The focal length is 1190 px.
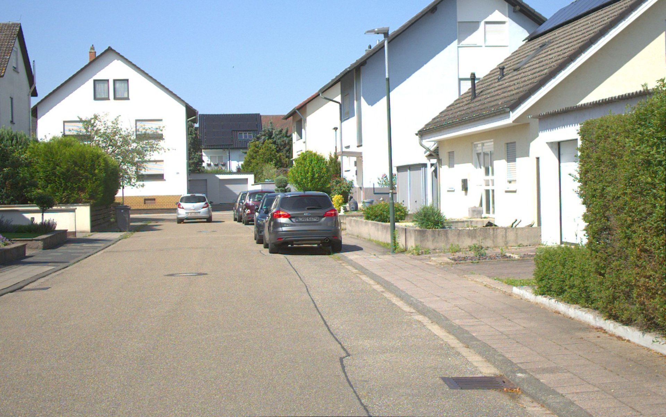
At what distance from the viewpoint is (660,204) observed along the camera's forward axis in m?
9.65

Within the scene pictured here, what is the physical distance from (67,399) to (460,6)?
162 feet

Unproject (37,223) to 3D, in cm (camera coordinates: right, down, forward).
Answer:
(-937, 63, 3801)

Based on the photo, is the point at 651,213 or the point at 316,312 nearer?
the point at 651,213

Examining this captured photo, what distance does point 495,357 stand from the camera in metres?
10.6

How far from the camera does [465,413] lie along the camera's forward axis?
27.1ft

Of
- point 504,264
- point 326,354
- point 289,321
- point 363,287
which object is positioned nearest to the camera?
point 326,354

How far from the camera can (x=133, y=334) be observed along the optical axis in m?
12.6

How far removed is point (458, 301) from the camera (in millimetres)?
15561

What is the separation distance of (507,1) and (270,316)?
44.6 meters

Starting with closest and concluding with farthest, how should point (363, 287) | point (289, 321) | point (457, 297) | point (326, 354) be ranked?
point (326, 354) → point (289, 321) → point (457, 297) → point (363, 287)

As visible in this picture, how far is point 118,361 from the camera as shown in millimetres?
10651

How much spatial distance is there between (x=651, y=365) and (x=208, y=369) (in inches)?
145

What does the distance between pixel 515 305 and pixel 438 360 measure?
168 inches

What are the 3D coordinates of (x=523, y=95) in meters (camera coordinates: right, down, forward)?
(4.94, -2.76, 30.37)

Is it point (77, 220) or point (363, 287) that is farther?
point (77, 220)

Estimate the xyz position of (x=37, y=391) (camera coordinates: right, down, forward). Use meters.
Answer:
(-2.28, 1.44, 9.23)

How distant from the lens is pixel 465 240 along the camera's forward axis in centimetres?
2658

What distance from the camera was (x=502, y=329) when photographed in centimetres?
1251

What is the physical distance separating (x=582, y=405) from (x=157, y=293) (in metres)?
10.4

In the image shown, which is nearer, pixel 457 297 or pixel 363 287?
pixel 457 297

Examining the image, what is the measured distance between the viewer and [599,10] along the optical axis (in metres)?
34.1

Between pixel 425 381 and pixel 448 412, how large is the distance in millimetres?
1249
